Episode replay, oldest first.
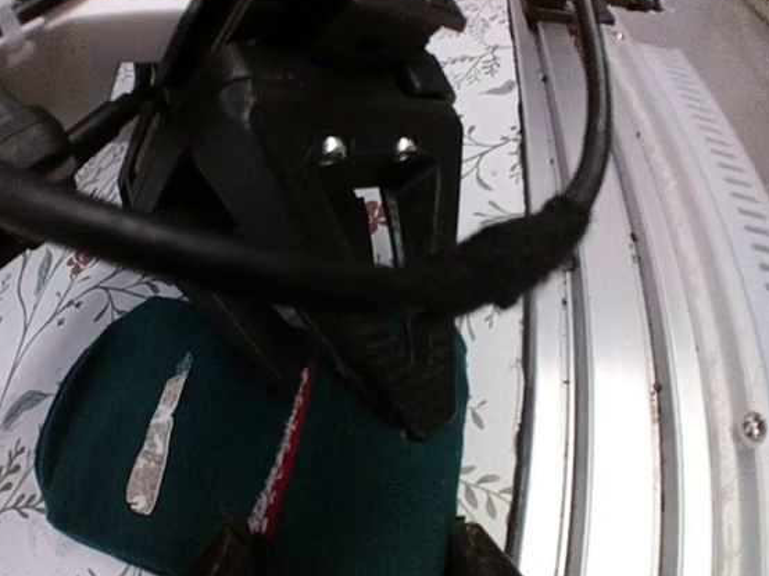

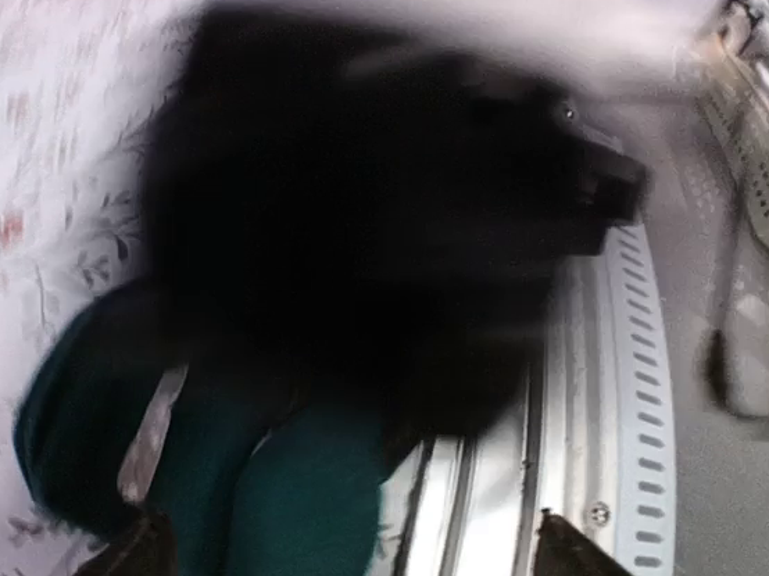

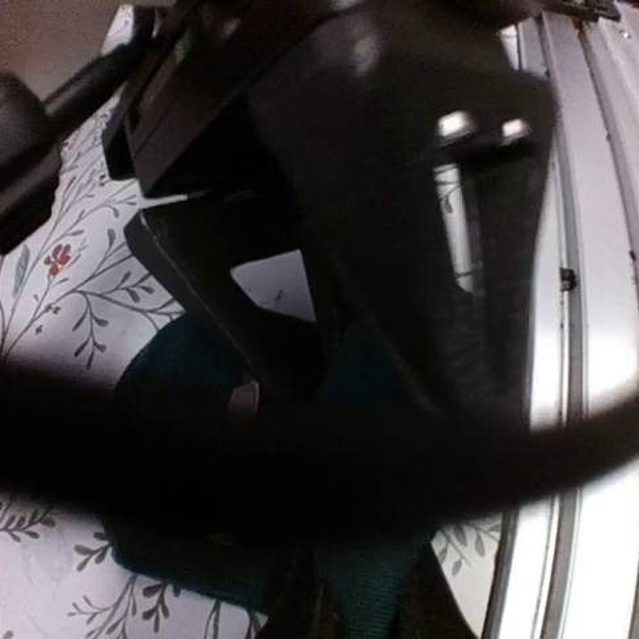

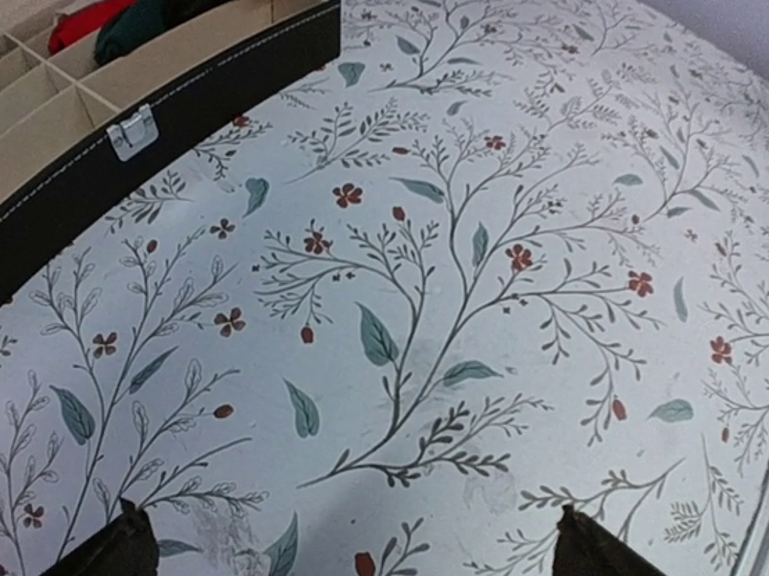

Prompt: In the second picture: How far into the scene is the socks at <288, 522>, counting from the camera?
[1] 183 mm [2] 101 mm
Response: 2

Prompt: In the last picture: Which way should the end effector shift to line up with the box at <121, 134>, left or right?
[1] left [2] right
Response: 1

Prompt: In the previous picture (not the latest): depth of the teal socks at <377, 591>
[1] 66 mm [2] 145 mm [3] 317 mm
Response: 1

